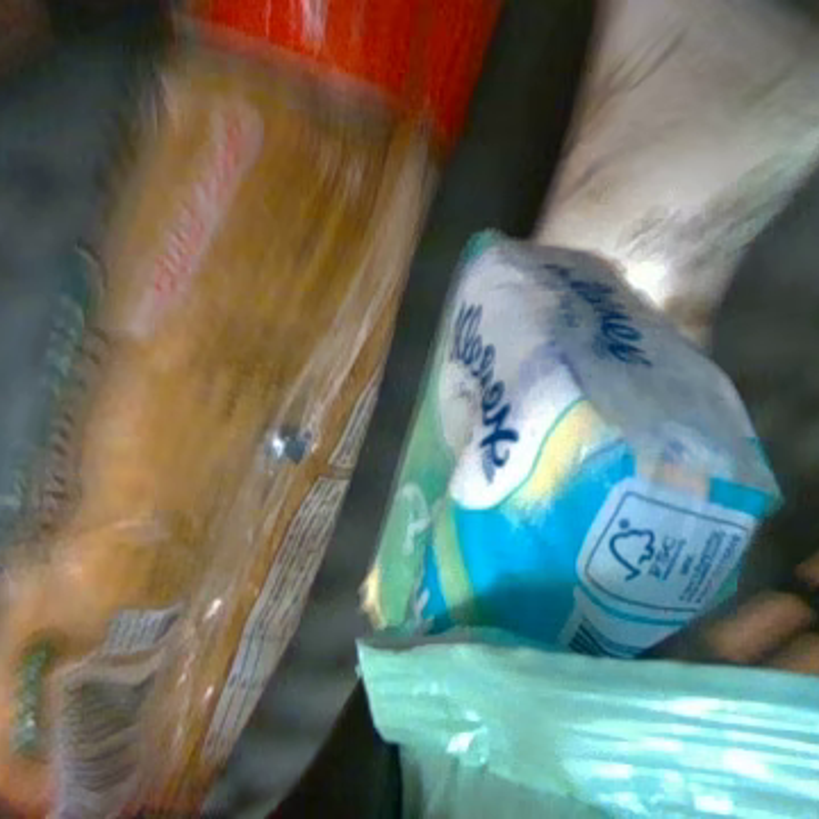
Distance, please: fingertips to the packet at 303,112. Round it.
4 inches.

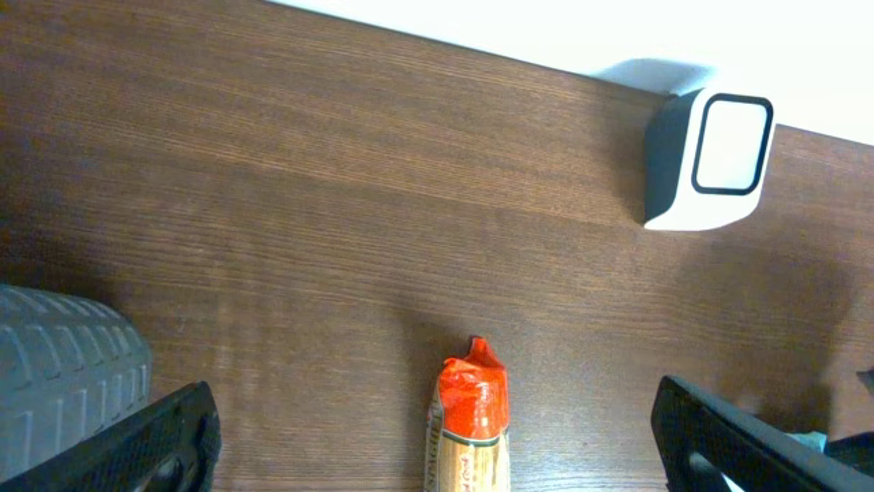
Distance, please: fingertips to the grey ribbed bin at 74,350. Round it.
9 inches.

